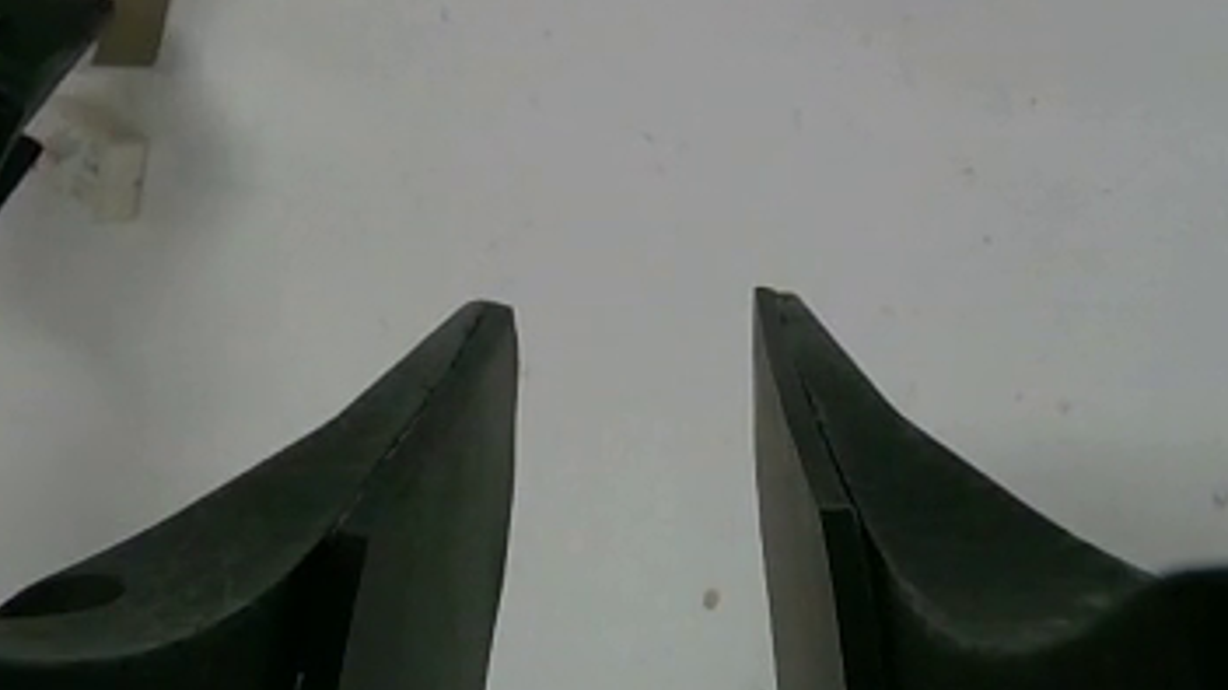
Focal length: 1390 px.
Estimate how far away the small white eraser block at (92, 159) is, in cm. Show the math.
True span ≈ 3.1 cm
Endpoints: (67, 190), (126, 120)
Span in pixels = sqrt((126 - 67)^2 + (190 - 120)^2) = 92 px
Depth = focal length * true span / span in pixels = 1390 * 3.1 / 92 = 46.8 cm
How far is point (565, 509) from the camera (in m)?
0.370
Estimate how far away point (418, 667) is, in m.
0.093
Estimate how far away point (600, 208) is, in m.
0.362
